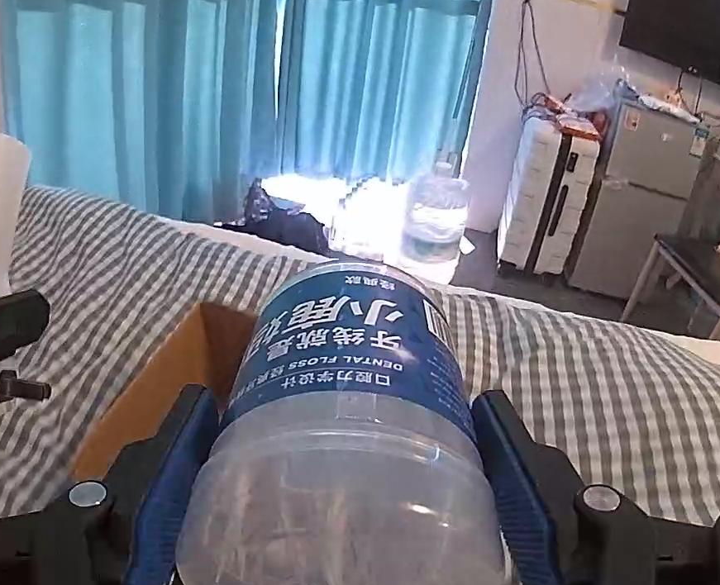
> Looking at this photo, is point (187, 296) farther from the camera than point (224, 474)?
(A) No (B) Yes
(B)
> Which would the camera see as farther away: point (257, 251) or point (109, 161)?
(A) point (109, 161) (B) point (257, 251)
(A)
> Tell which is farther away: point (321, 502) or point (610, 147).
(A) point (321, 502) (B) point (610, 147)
(B)
